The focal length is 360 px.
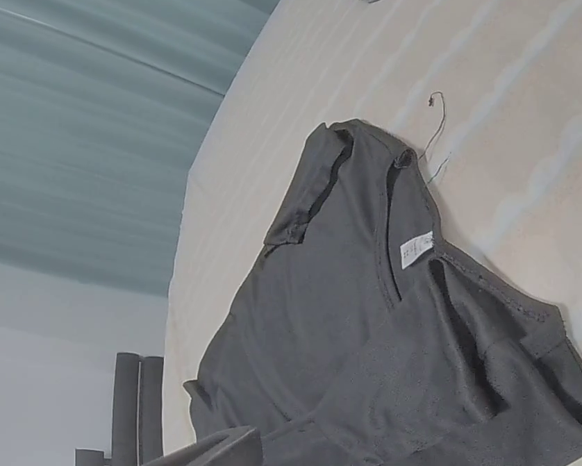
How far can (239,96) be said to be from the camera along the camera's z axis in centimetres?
110.8

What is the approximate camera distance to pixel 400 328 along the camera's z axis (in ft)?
0.680

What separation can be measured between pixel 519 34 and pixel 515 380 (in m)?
0.225

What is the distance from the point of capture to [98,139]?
6.088 feet

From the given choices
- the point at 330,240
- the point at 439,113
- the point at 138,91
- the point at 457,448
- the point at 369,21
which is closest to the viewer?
the point at 457,448

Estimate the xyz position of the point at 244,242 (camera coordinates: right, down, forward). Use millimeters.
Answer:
(-75, 15, 601)

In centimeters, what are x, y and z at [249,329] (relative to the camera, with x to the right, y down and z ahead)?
(-5.6, 12.2, 46.8)

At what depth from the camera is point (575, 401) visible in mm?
109

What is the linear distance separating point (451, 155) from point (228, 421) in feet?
1.430

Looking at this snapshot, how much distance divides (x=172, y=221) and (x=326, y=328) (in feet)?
7.188

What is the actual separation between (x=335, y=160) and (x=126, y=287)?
8.891 feet

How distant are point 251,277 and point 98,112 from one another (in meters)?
1.686

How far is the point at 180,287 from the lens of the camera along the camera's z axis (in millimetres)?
1090

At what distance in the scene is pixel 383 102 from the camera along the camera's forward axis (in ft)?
1.081

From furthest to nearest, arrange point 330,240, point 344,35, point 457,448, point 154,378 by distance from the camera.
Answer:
point 154,378
point 344,35
point 330,240
point 457,448

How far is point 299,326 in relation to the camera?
1.161 feet

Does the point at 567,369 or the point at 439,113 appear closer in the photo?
the point at 567,369

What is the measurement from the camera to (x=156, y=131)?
1.873 meters

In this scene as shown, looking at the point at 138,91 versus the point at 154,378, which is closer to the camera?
the point at 138,91

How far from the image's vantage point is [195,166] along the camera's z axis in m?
1.581

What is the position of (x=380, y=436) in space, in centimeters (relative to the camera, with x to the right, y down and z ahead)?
(4.9, 12.6, 19.9)

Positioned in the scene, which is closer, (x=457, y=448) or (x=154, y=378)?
(x=457, y=448)

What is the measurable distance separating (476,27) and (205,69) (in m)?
1.628
